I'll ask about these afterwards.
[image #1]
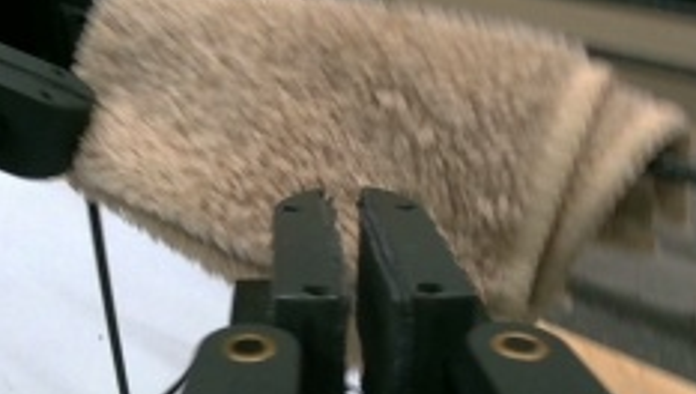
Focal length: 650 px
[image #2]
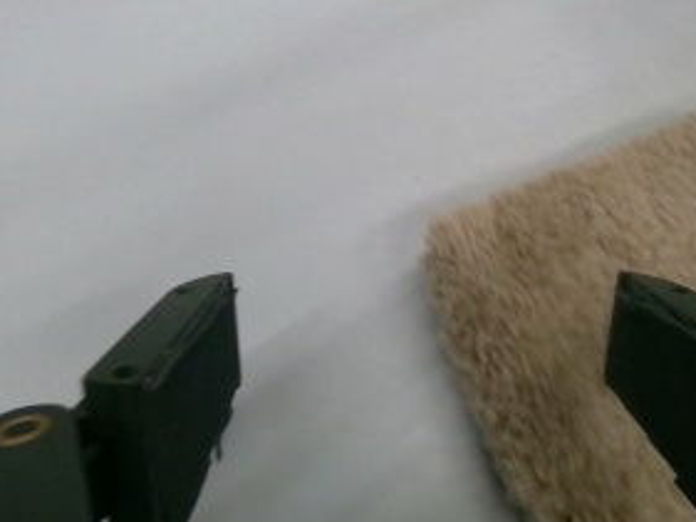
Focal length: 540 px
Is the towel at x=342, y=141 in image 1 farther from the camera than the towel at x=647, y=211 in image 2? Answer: Yes
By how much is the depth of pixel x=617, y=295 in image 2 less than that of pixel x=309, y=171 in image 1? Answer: 0.07 meters
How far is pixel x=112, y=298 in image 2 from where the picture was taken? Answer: 0.13 meters
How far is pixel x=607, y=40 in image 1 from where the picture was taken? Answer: 1.29 meters
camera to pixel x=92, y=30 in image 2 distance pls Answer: 0.16 meters
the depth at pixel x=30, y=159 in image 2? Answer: 0.14 meters
